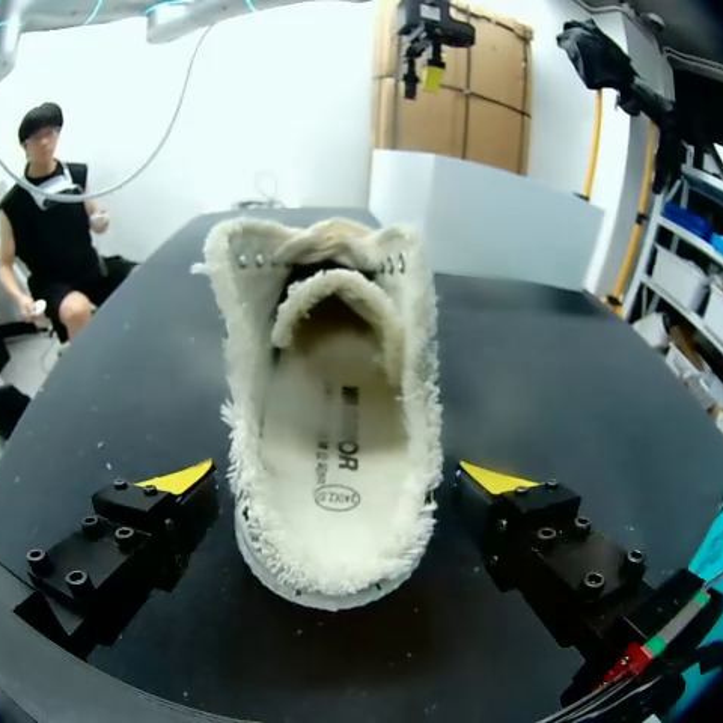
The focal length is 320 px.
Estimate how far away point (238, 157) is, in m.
1.218
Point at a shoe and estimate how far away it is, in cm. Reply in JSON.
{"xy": [297, 365], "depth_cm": 15.9}
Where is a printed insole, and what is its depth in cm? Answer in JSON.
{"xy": [333, 436], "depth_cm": 13.4}
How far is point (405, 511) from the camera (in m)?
0.088
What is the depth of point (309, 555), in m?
0.084
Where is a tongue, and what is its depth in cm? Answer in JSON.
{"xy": [311, 300], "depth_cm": 12.7}
